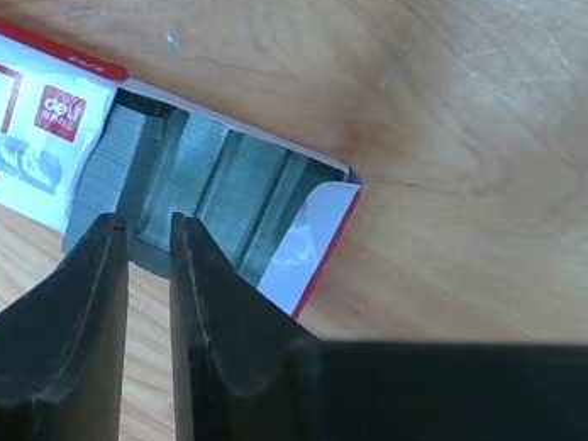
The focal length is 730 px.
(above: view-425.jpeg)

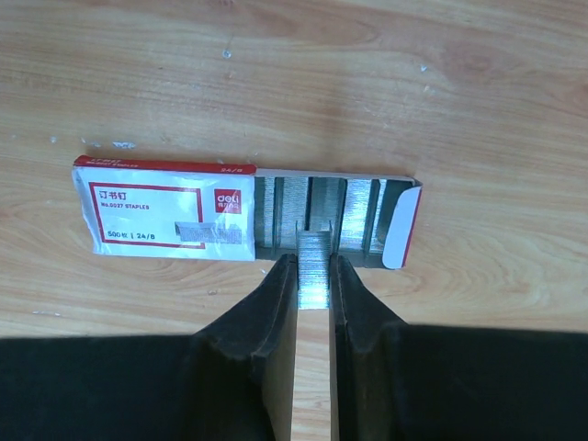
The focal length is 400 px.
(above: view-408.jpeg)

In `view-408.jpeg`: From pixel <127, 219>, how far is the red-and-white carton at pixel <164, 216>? about 1.5 cm
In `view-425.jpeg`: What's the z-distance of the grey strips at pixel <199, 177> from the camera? about 15.6 cm
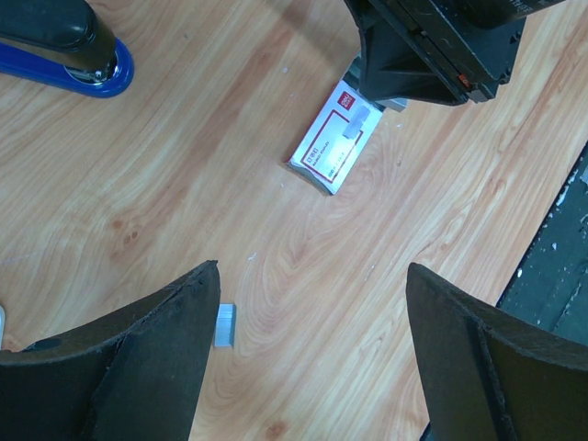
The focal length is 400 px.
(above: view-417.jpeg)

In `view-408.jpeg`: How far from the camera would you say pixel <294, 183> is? about 15.3 cm
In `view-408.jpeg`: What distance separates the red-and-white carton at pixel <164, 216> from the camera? about 15.5 cm
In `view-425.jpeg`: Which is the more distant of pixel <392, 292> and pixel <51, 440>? pixel <392, 292>
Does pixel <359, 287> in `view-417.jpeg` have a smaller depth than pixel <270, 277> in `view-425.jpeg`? no
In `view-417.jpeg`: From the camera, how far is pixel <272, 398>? about 27.8 cm
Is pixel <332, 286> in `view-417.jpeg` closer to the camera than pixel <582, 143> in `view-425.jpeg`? no
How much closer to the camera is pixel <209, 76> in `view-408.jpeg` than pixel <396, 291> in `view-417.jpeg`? 15.8 cm
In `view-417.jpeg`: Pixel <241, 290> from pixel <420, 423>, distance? about 18.6 cm
